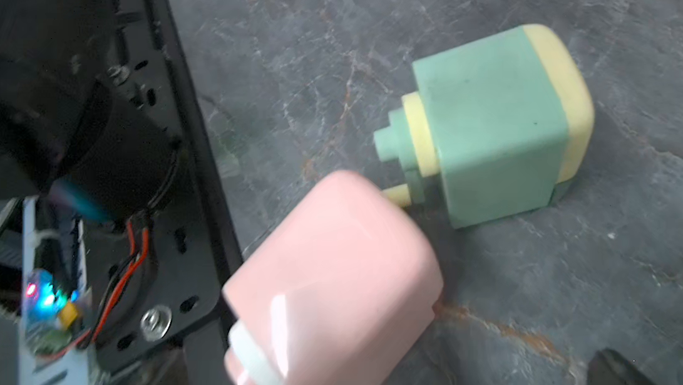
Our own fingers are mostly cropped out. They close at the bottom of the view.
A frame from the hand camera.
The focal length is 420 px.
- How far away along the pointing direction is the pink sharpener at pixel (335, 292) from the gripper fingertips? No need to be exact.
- 4 centimeters ahead.
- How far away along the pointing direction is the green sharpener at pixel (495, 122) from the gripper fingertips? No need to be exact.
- 8 centimeters ahead.
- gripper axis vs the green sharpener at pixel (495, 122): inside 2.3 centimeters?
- nope
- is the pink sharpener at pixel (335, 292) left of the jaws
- yep
